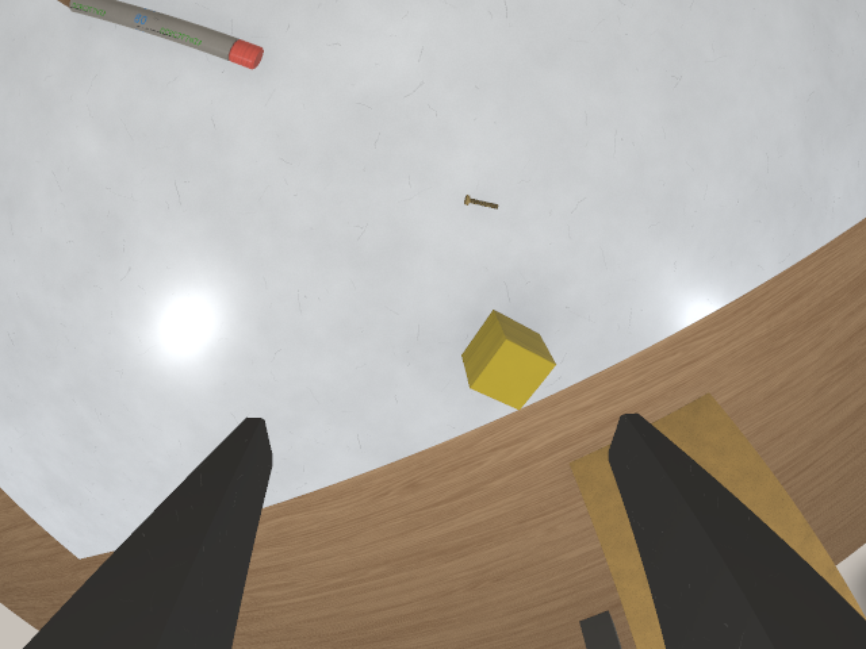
How much should the claw move across and up or down to aim at the marker? No need to be exact. The gripper is lined up with the marker once it moves 13 cm to the left and 12 cm up.
How far should the fingers shift up or down, in the wrist frame, to be in line with the bolt? No need to be exact. The vertical component of the bolt's offset from the gripper axis, in the wrist image, is 2 cm up.
Does the bolt sit on the left-hand side of the gripper in this picture? no
Am I, at my fingertips, closer than 20 cm to the cube? yes
How far must you still advance to be level with the marker? No need to be exact. To be level with the marker, the gripper must still advance 16 cm.
